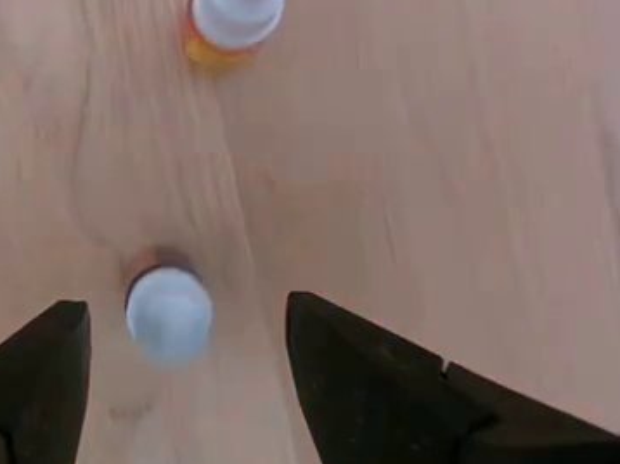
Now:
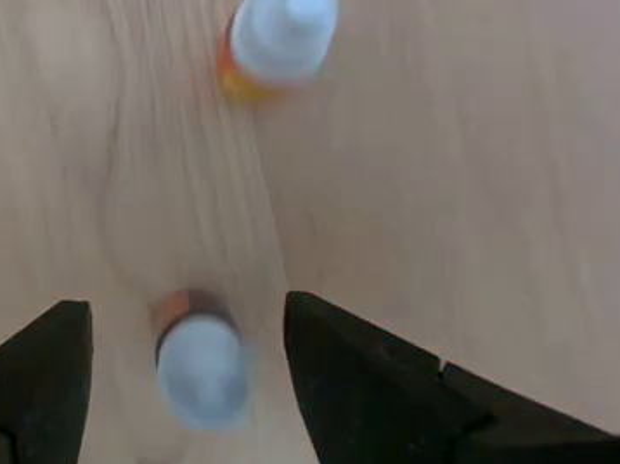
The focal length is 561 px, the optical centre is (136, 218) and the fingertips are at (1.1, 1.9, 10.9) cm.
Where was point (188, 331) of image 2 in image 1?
[155, 282]
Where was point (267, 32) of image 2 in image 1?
out of view
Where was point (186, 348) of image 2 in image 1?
[153, 298]
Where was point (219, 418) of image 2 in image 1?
[183, 361]
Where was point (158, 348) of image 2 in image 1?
[127, 299]
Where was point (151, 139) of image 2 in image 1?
[120, 105]
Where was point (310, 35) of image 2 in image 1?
[265, 1]
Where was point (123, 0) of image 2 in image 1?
out of view
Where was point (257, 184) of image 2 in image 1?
[219, 147]
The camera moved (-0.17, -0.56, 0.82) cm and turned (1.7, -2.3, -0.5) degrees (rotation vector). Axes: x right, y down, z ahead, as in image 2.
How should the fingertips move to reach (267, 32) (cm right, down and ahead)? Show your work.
Match in image 1: out of view, so can't triangulate
Estimated depth: about 9.6 cm
Right of the camera = (x - centre x) * depth / focal length = (267 - 136) * 9.6 / 561 = 2.2 cm
Down from the camera = (y - centre y) * depth / focal length = (32 - 218) * 9.6 / 561 = -3.2 cm
From the fingertips = (right, down, depth) - fingertips = (2.2, -3.2, 9.6) - (1.1, 1.9, 10.9) = (1.1, -5.1, -1.3) cm
Would closing now pinch that exact spot? no
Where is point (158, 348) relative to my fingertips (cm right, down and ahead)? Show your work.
Match in image 1: (127, 299)
Lens distortion: small
Without the rotation = (127, 299) rotated by (-1.7, 2.3, 0.5) degrees = (149, 316)
Shift in y = 316 - 348 = -32 px
Pixels from centre = 316 - 218 = 98 px
Depth = (focal length * move down - pixels from centre * move ahead) / shift = (561 * (-0.56) - 98 * 0.82) / (-32) = (-314.16 - 80.36) / (-32) = -394.52 / (-32) = 12.3 cm
Right of the camera = (x - centre x) * depth / focal length = (158 - 136) * 12.3 / 561 = 0.5 cm
Down from the camera = (y - centre y) * depth / focal length = (348 - 218) * 12.3 / 561 = 2.9 cm
From the fingertips = (right, down, depth) - fingertips = (0.5, 2.9, 12.3) - (1.1, 1.9, 10.9) = (-0.6, 1.0, 1.4) cm
Would closing now pinch that exact spot? maybe
